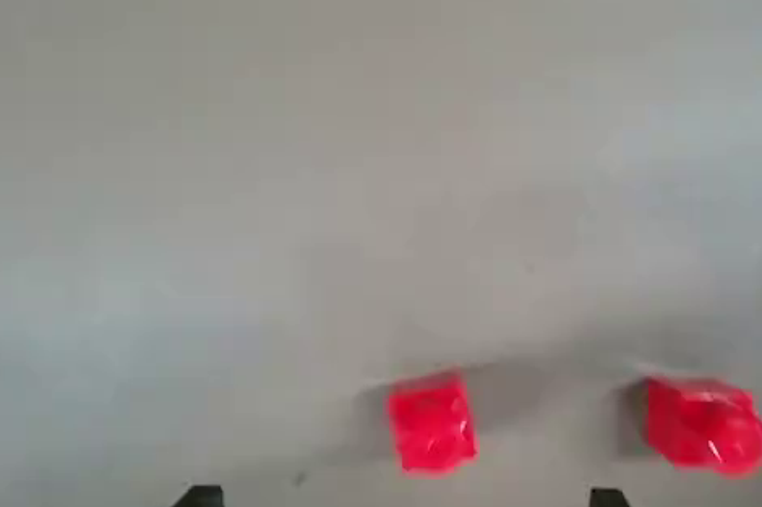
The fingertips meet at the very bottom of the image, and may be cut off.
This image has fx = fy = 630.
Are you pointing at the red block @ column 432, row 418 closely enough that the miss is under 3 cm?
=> yep
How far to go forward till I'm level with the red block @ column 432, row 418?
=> 0.109 m
